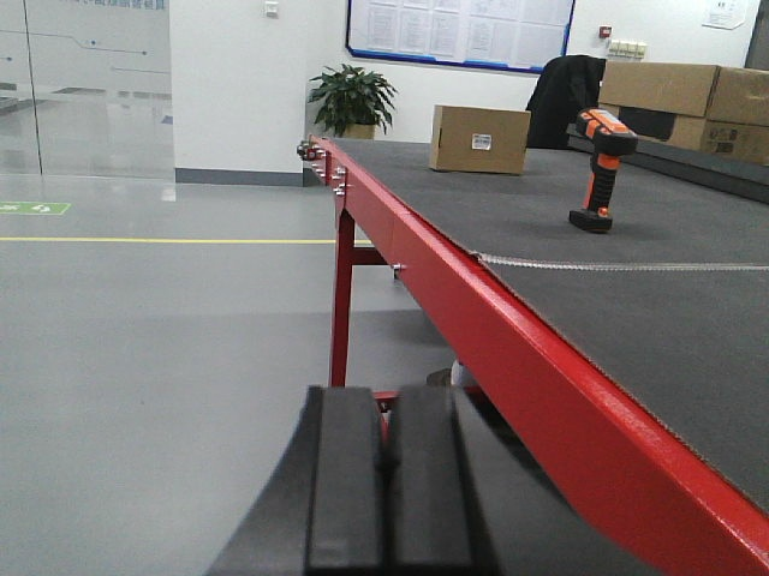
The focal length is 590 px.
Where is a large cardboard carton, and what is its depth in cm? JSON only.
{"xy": [474, 138], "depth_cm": 108.9}
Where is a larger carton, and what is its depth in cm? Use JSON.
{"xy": [666, 96], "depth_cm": 136.9}
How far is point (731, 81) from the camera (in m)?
1.232
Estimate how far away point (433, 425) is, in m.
0.105
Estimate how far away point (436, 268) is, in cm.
80.3
